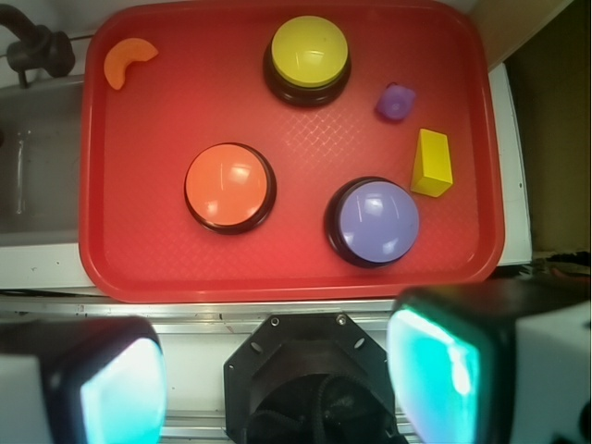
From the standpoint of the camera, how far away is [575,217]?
0.280 metres

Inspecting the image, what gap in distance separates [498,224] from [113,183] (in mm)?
411

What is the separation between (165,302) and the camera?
1.001ft

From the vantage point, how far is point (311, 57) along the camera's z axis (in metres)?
0.292

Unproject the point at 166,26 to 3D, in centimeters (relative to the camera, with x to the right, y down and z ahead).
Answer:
(-13.0, -22.7, 33.1)

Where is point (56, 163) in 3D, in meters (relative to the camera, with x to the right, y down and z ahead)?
(-0.255, -0.072, 0.331)

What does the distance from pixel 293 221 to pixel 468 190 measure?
0.639 feet

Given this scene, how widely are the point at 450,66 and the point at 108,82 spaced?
0.385 meters

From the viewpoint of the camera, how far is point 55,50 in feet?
0.975

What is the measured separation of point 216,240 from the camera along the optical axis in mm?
319

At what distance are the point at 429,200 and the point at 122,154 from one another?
33.4 centimetres

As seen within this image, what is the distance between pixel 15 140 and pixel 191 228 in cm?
24.5

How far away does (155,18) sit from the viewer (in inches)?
12.78

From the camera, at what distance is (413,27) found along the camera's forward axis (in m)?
0.334

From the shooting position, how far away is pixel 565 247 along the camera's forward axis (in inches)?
11.51

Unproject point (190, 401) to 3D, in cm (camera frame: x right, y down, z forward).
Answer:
(-9.5, 18.3, 30.9)

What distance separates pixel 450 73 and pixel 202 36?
0.284 meters

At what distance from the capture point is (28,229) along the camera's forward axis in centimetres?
32.6
